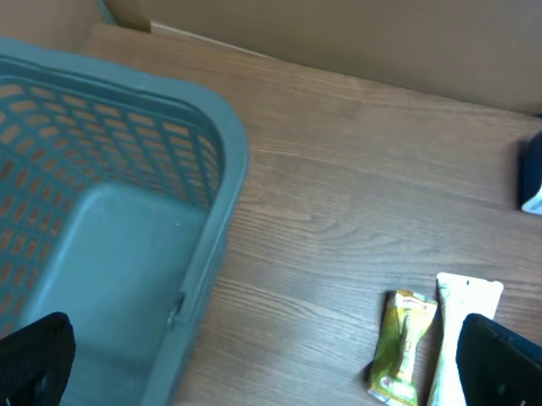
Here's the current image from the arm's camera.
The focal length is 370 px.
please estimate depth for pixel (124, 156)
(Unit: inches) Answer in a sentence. The range from the camera to pixel (124, 156) is 17.0 inches.
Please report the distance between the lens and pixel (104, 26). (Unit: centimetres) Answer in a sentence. Seen from the camera, pixel (104, 26) lies at a depth of 66.3 centimetres.
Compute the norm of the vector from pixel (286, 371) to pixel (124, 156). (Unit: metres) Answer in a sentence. The distance from pixel (286, 371) to pixel (124, 156) is 0.342 metres.
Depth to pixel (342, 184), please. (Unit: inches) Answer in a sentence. Pixel (342, 184) has a depth from the camera of 22.1 inches.
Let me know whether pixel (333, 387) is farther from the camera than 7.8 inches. Yep
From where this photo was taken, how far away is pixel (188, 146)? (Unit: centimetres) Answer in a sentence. In camera coordinates, pixel (188, 146) has a depth of 34.6 centimetres.
